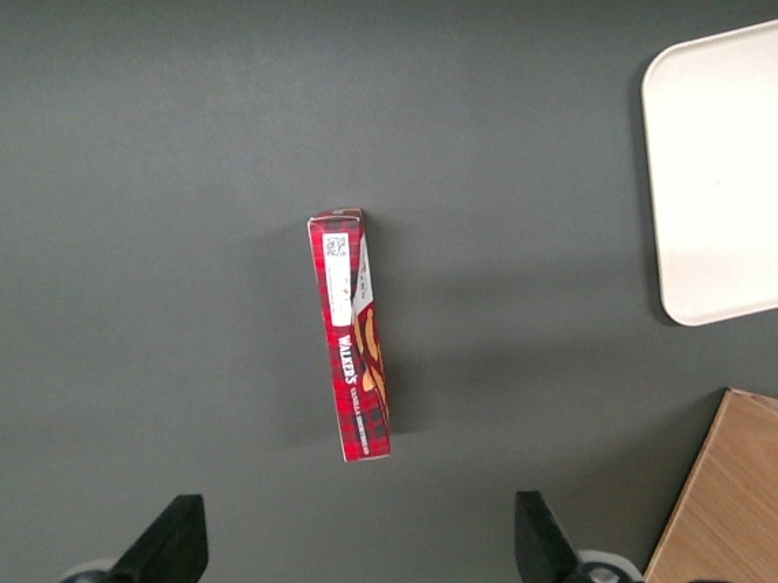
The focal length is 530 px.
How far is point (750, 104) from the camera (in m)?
0.488
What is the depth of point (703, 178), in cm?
50.5
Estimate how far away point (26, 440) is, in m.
0.563
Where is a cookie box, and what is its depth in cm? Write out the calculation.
Pixel: (351, 333)
Opposite edges: (333, 211), (371, 458)
Apparent span = sqrt((371 - 333)^2 + (458 - 211)^2) = 250 px
True span: about 21.5 cm
Depth = focal length * true span / apparent span = 530 * 21.5 / 250 = 45.6 cm
